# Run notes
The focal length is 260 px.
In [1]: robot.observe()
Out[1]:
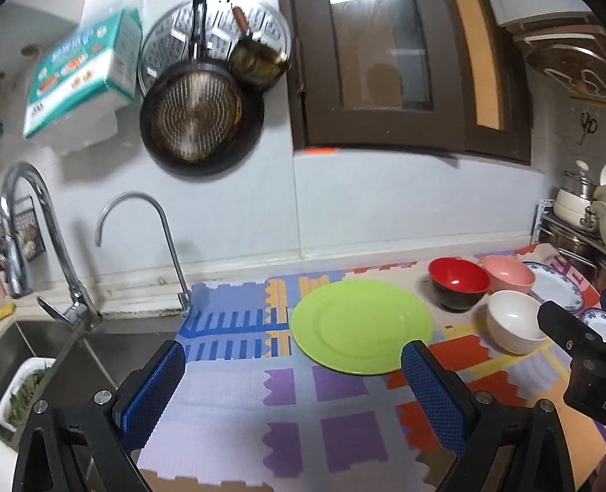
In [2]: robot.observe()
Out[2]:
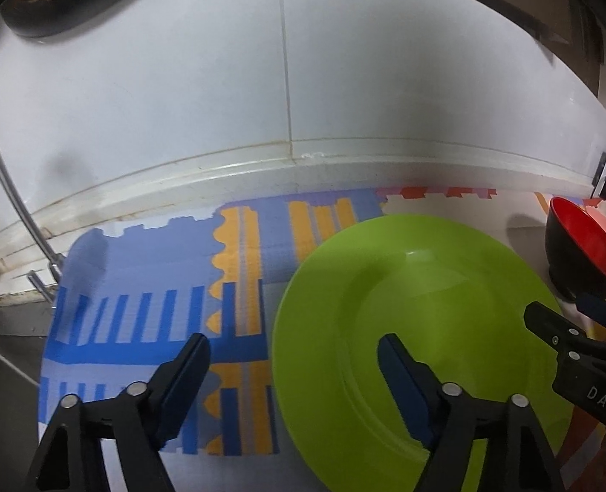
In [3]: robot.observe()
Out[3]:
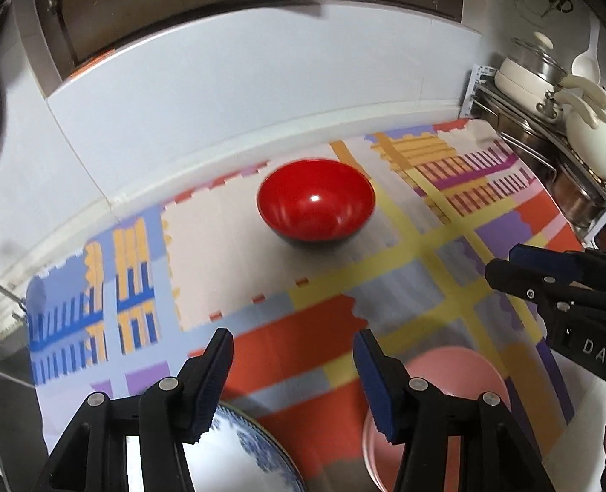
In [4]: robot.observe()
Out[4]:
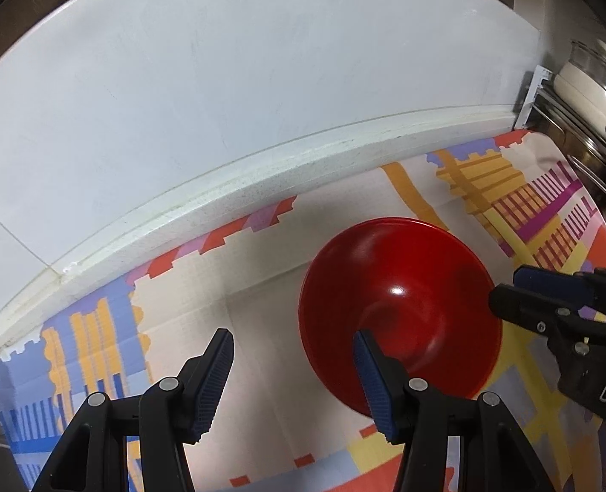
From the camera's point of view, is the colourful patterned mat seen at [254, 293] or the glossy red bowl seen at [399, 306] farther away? The colourful patterned mat.
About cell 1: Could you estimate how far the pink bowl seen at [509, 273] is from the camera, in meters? Approximately 0.442 m.
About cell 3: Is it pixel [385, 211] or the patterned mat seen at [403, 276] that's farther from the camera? Pixel [385, 211].
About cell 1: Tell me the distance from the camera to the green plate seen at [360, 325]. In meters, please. Approximately 0.385 m.
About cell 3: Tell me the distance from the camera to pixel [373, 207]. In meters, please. Approximately 0.254 m.
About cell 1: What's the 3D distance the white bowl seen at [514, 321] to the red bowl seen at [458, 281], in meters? Approximately 0.137 m.
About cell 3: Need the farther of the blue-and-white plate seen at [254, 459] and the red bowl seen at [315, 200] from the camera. The red bowl.
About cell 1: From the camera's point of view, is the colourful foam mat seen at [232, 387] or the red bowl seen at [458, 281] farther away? The red bowl.
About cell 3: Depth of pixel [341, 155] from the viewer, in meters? Approximately 0.398 m.
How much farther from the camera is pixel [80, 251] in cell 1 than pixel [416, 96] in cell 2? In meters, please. 0.250 m.
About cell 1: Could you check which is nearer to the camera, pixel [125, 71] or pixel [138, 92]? Pixel [125, 71].
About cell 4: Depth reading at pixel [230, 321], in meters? Approximately 0.192 m.
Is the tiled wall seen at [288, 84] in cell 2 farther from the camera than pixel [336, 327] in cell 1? Nope.
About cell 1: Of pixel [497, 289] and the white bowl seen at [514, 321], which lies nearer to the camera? The white bowl seen at [514, 321].
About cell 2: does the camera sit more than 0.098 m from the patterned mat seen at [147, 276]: Yep.
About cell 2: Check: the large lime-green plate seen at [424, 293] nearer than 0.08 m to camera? Nope.
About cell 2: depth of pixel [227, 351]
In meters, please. Approximately 0.142 m.
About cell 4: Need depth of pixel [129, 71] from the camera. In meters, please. Approximately 0.112 m.
